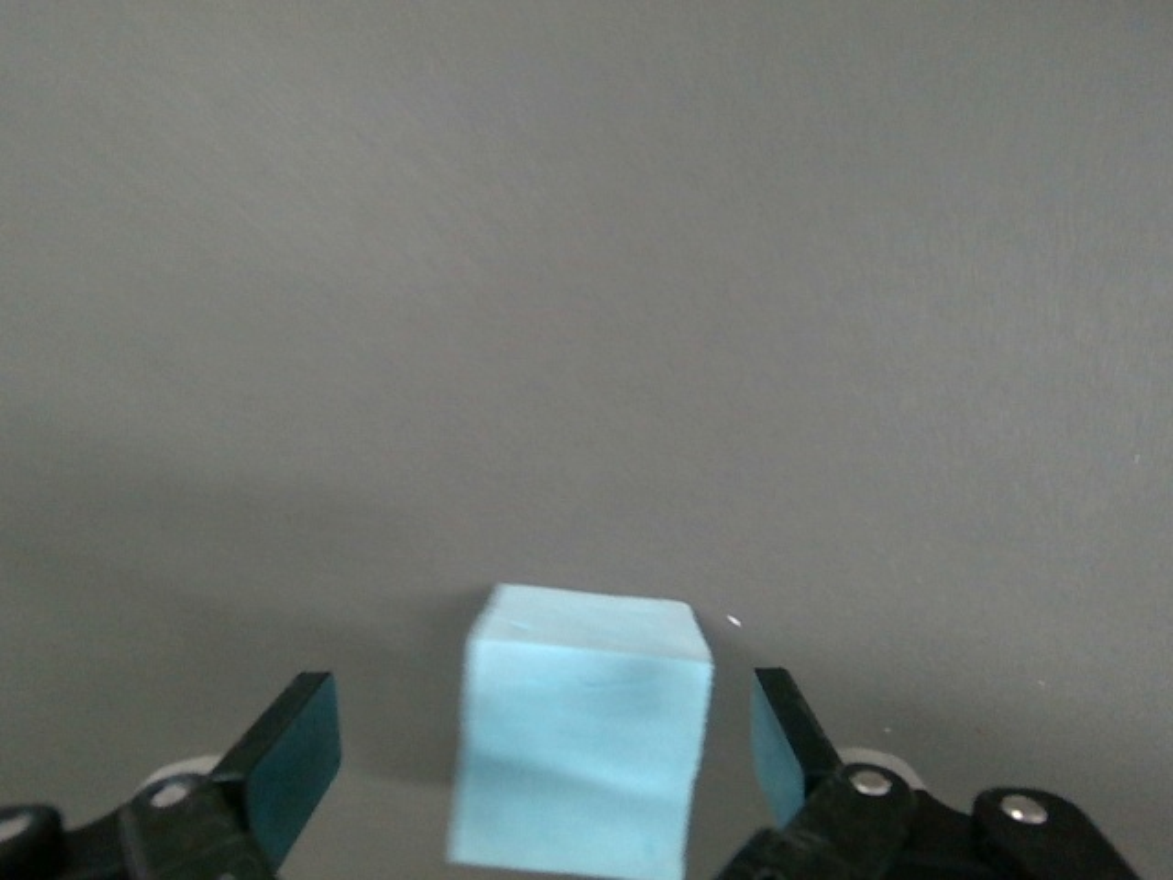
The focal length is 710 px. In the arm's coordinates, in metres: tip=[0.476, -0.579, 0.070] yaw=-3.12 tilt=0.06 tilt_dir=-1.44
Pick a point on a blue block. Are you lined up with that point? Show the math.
Blue block: pixel (581, 734)
Going straight down, the gripper lands at: (553, 685)
Gap right in the image: about 0.008 m
Gap up in the image: about -0.013 m
Image right, in the arm's axes = (cos(yaw), sin(yaw)) = (cos(-3.12), sin(-3.12)) = (-1.000, -0.022)
Image up, in the arm's axes = (-sin(yaw), cos(yaw)) = (0.022, -1.000)
Move = gap right * image right + gap up * image up = 0.008 * (-1.000, -0.022) + (-0.013) * (0.022, -1.000) = (-0.008, 0.013) m
New position = tip + move = (0.476, -0.579) + (-0.008, 0.013) = (0.468, -0.566) m
Distance to move = sqrt((-0.008)^2 + 0.013^2) = 0.015 m
Lined up (within 0.02 m)? 0.015 < 0.02, so yes
